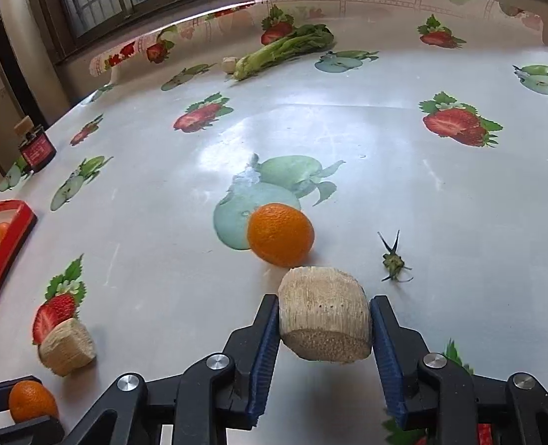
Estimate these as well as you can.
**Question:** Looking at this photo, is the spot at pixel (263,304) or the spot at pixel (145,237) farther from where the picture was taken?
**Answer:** spot at pixel (145,237)

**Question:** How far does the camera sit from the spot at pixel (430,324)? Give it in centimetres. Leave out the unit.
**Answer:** 12.6

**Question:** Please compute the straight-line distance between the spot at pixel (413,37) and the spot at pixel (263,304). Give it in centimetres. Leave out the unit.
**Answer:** 46.9

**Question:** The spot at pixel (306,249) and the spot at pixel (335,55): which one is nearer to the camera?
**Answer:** spot at pixel (306,249)

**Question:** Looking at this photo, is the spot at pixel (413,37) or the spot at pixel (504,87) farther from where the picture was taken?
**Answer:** spot at pixel (413,37)

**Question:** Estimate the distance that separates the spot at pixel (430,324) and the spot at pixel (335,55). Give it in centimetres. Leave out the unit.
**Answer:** 37.4

